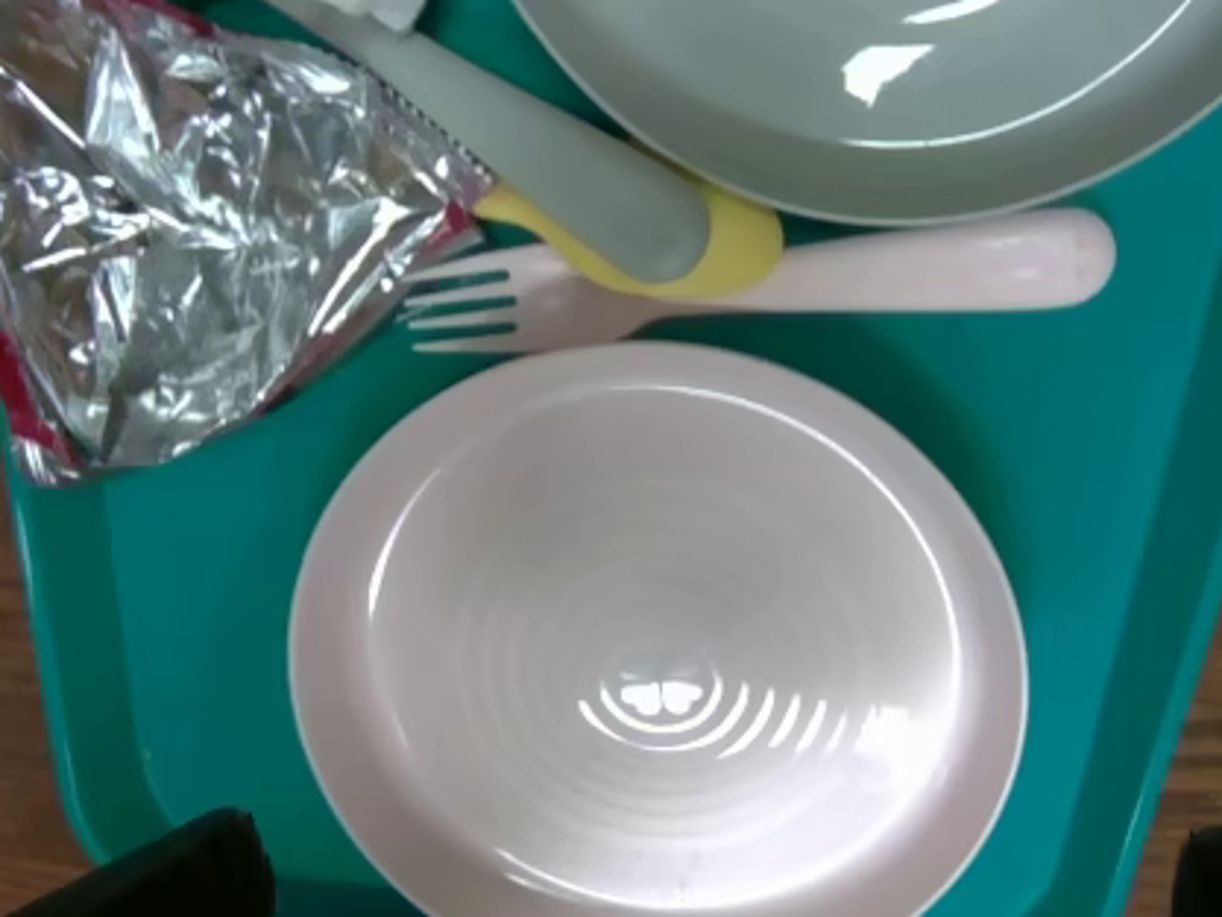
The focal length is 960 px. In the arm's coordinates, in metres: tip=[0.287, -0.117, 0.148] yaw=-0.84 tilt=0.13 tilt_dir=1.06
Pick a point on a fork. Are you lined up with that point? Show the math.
Fork: pixel (1024, 262)
Where the gripper would land: (747, 471)
Offset right in the image ≈ 0.061 m
Offset up in the image ≈ 0.050 m
Image right, in the arm's axes = (cos(yaw), sin(yaw)) = (cos(-0.84), sin(-0.84)) = (0.667, -0.745)
Image up, in the arm's axes = (-sin(yaw), cos(yaw)) = (0.745, 0.667)
Move = offset right * image right + offset up * image up = 0.061 * (0.667, -0.745) + 0.050 * (0.745, 0.667) = (0.078, -0.012) m
Target = tip + move = (0.287, -0.117) + (0.078, -0.012) = (0.365, -0.129) m
Length of the move = sqrt(0.078^2 + (-0.012)^2) = 0.079 m
Lined up (within 0.02 m)? 0.079 >= 0.02, so no
